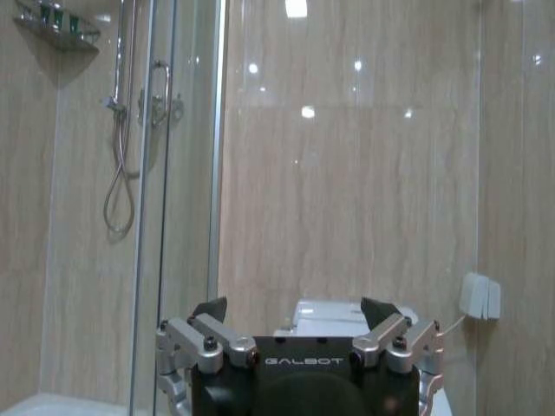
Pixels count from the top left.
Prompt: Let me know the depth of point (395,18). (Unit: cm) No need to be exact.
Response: Around 122 cm.

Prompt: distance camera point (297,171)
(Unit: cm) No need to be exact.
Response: Close to 124 cm.

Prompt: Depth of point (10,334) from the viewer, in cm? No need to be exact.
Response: Somewhere near 123 cm.

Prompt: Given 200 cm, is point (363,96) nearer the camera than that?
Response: yep

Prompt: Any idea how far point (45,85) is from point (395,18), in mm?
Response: Around 1646 mm, point to point.

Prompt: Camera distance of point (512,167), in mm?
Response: 940 mm, roughly.

